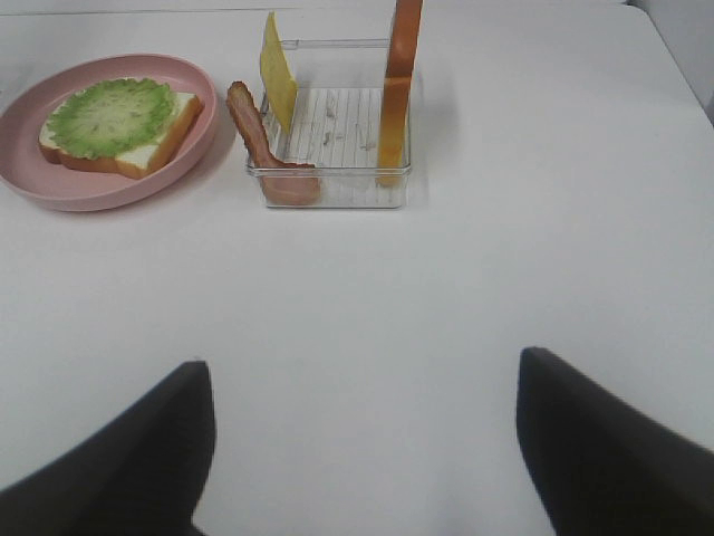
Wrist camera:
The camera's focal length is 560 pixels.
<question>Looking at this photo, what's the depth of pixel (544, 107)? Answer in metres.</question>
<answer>0.545 m or so.</answer>
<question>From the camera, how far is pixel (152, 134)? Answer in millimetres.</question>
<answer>498 mm from the camera.</answer>
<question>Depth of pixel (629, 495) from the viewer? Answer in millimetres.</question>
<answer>It's about 77 mm away.</answer>
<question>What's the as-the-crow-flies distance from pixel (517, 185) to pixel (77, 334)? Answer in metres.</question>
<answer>It comes to 0.364 m.</answer>
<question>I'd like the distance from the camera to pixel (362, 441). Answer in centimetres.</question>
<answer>Somewhere near 34.4 cm.</answer>
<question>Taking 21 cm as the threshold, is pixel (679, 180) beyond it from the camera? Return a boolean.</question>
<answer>True</answer>
